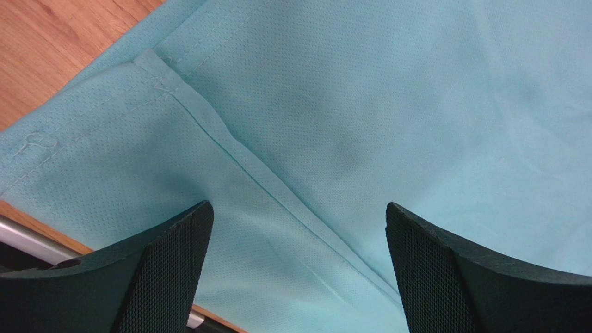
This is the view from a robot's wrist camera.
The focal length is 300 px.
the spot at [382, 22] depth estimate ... 14.2 cm
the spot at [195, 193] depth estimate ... 15.2 cm
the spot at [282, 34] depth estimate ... 13.3 cm
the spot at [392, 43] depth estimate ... 14.8 cm
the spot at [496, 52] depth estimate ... 16.6 cm
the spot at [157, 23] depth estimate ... 11.8 cm
